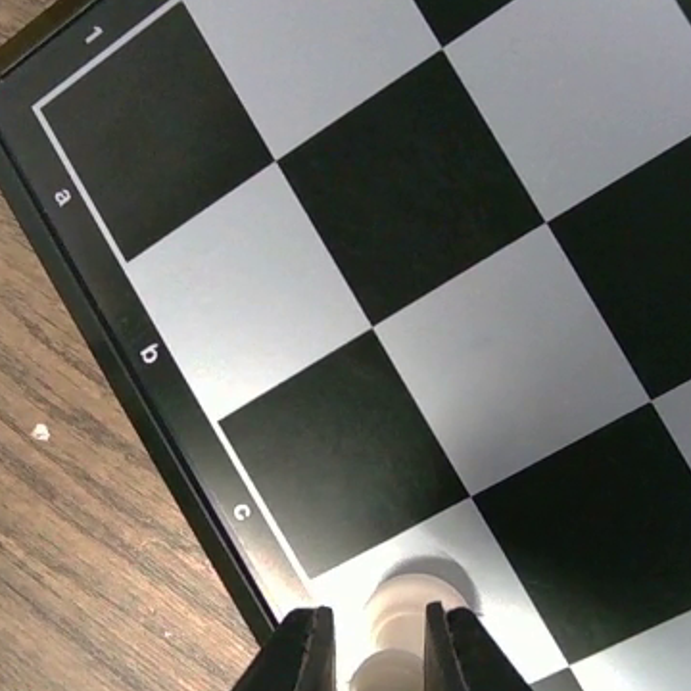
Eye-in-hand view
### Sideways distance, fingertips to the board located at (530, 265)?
0.023 metres to the right.

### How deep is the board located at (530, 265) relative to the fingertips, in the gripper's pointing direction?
Around 0.041 metres.

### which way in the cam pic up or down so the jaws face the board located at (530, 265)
Up.

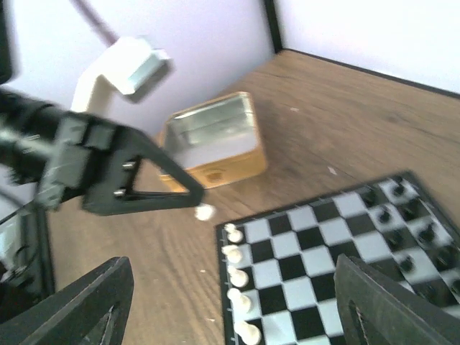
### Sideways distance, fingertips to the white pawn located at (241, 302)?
0.012 metres to the right.

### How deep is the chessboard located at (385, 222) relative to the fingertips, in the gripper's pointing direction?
Around 0.211 metres.

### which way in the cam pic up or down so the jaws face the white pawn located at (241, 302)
Down.

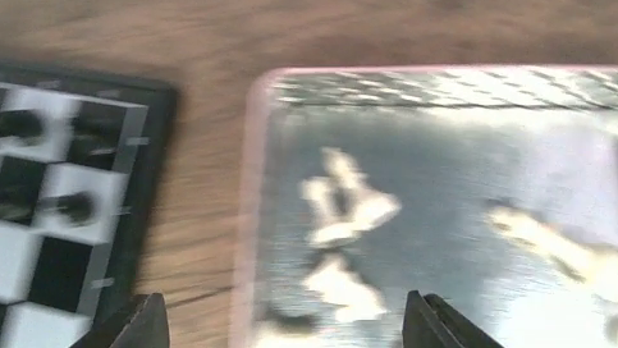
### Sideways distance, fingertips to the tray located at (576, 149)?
0.124 metres to the right.

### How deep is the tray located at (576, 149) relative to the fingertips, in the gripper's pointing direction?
Around 0.120 metres.

